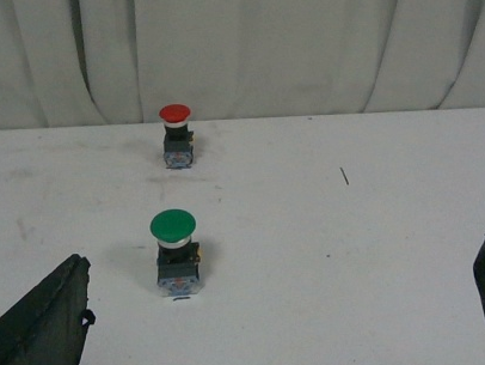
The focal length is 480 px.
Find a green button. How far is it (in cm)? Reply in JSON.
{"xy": [172, 226], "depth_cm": 40.1}
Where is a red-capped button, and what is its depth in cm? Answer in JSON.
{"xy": [175, 113], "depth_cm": 57.7}
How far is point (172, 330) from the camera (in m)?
0.398
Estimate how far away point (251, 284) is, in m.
0.440
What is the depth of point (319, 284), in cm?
43.8
